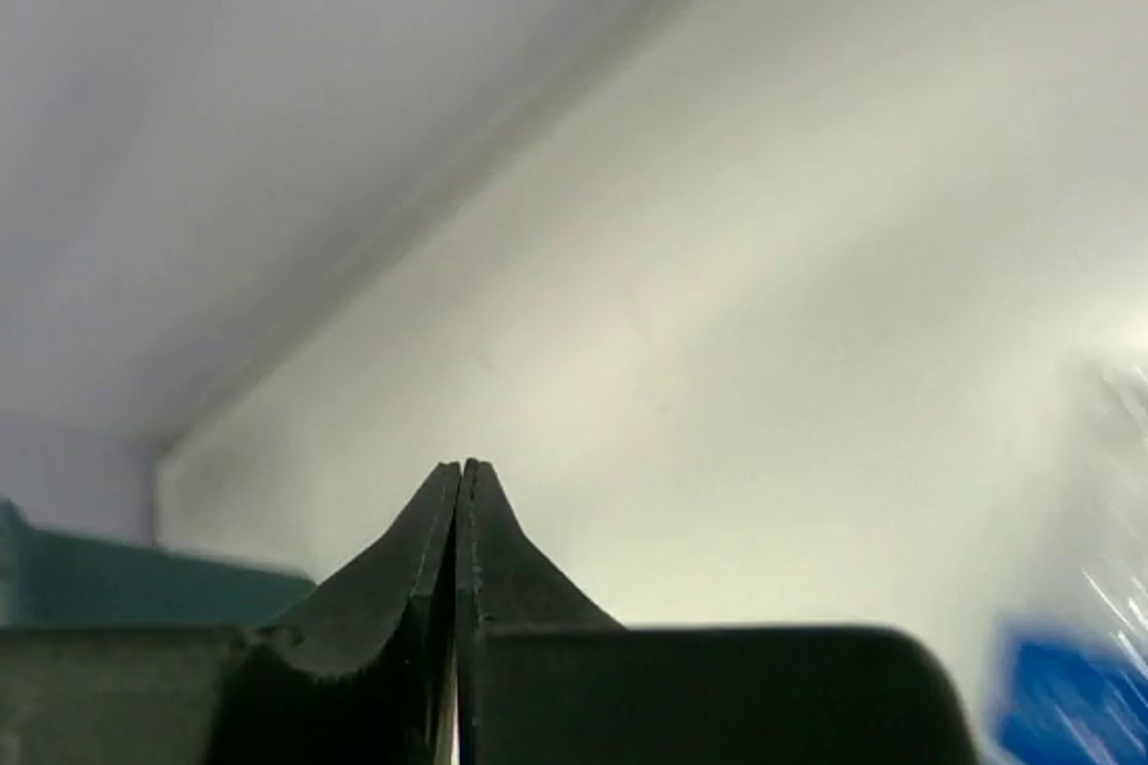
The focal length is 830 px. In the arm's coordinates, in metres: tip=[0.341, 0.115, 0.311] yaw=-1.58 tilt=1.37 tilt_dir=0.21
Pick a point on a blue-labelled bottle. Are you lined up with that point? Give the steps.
Blue-labelled bottle: pixel (1070, 726)
Where the gripper would land, going straight down: (997, 607)
Offset right in the image ≈ 0.029 m
Offset up in the image ≈ -0.044 m
Image right, in the arm's axes = (cos(yaw), sin(yaw)) = (cos(-1.58), sin(-1.58)) = (-0.009, -1.000)
Image up, in the arm's axes = (-sin(yaw), cos(yaw)) = (1.000, -0.009)
Move = offset right · image right + offset up · image up = 0.029 · (-0.009, -1.000) + (-0.044) · (1.000, -0.009) = (-0.044, -0.029) m
Goal = tip + move = (0.341, 0.115) + (-0.044, -0.029) = (0.297, 0.086) m
Distance to move = √((-0.044)² + (-0.029)²) = 0.053 m
Lined up (within 0.02 m)? 0.053 ≥ 0.02, so no
